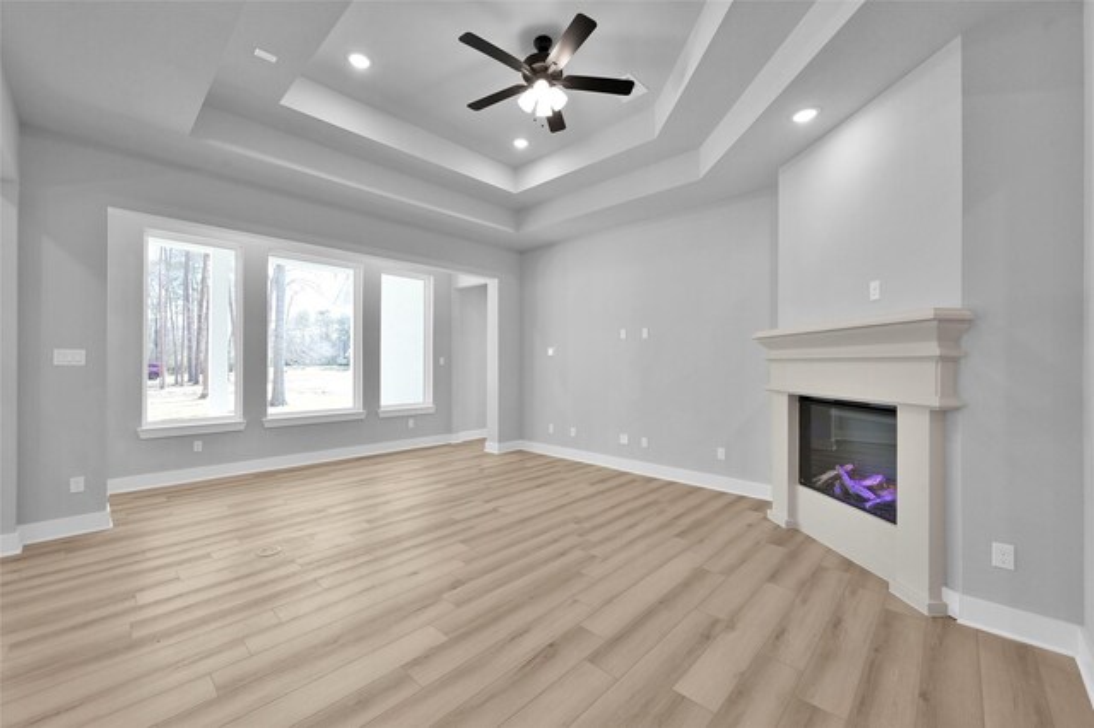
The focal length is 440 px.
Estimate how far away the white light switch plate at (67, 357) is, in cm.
332.6
